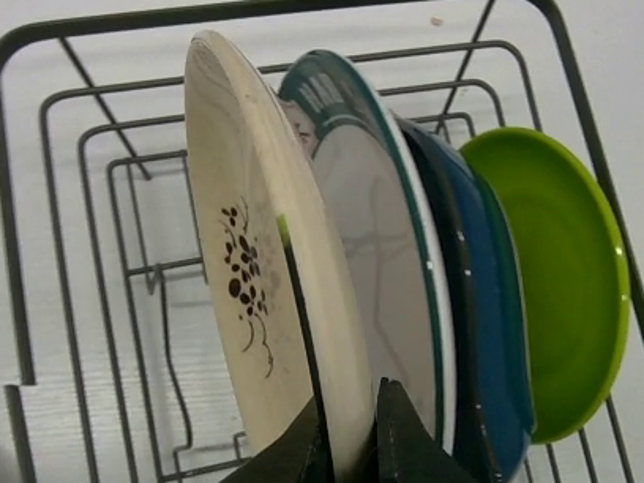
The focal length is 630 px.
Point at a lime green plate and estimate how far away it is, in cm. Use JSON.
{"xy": [565, 231], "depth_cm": 26.8}
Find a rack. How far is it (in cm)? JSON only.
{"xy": [120, 404], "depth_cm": 32.8}
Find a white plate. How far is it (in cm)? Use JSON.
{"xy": [362, 163], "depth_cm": 22.0}
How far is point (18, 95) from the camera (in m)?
0.351
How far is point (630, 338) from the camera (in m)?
0.386
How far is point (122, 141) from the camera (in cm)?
34.3
